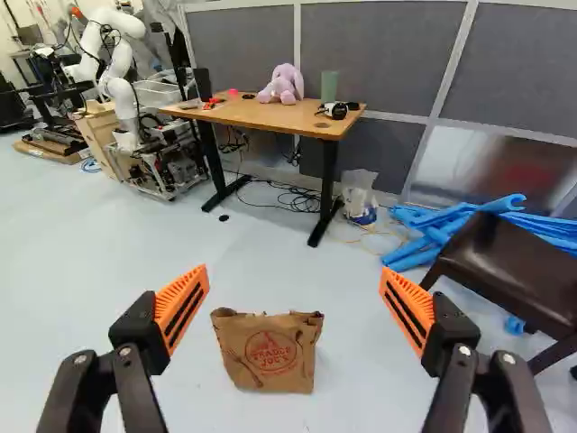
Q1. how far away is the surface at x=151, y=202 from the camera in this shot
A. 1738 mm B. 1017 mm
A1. A

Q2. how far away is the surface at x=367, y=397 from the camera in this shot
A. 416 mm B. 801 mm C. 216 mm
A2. B

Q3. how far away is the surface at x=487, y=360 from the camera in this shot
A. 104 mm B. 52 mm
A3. A

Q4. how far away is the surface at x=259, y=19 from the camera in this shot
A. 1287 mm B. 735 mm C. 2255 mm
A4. A

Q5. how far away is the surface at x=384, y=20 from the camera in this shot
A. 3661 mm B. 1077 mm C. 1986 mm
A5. B

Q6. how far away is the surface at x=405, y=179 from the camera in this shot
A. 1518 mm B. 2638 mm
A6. A

